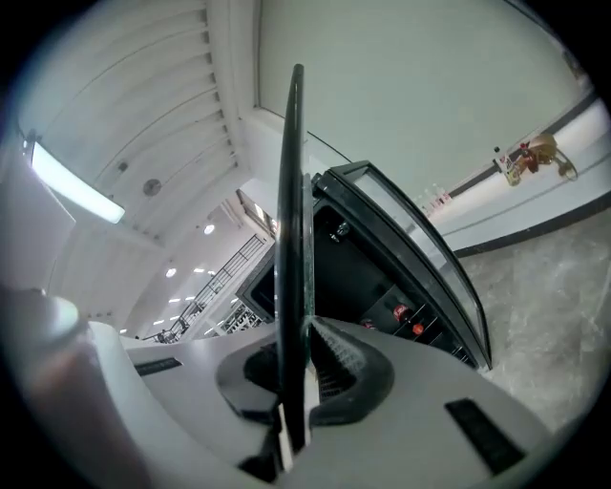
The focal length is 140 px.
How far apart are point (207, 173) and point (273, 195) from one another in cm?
122.1

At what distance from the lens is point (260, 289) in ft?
1.268

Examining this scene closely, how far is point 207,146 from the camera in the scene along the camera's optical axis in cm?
160.0

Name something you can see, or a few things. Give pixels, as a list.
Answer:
- shelf (409, 315)

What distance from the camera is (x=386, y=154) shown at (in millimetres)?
1016

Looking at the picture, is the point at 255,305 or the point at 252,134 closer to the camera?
the point at 255,305

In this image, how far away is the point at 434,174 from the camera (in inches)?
33.18

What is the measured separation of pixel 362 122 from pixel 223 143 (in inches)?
80.89

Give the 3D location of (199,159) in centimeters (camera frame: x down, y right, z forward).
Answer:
(-126.7, -159.1, 162.6)

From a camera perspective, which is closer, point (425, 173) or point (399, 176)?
point (425, 173)

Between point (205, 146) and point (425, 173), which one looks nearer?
point (425, 173)

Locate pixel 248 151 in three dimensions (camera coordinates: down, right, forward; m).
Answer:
(-1.516, -0.953, 1.986)

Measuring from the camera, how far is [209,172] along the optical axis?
1.972 m

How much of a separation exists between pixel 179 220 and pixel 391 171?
303.2cm

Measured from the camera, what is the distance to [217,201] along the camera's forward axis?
2209 mm

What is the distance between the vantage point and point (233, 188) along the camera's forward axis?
7.680ft

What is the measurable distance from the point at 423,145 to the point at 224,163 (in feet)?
9.065

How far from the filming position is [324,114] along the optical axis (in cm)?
106.4
